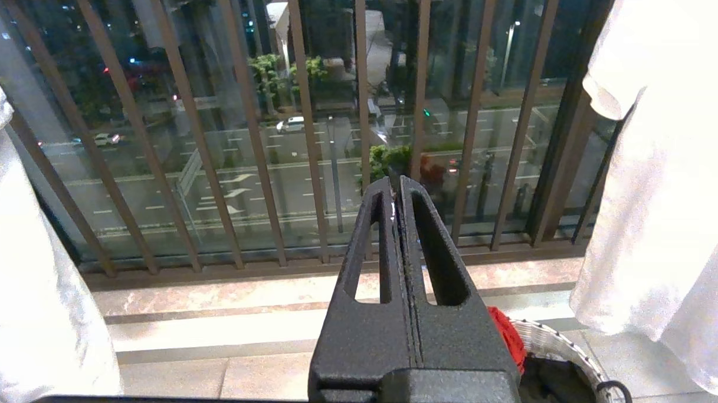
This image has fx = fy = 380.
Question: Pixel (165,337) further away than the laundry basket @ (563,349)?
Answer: Yes.

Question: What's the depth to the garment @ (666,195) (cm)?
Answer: 51.0 cm.

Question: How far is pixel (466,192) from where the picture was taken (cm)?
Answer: 111.4 cm.

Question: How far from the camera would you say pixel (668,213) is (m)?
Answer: 0.516 m.

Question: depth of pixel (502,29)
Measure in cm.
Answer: 86.5 cm.

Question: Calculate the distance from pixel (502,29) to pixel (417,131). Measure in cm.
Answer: 29.7 cm.

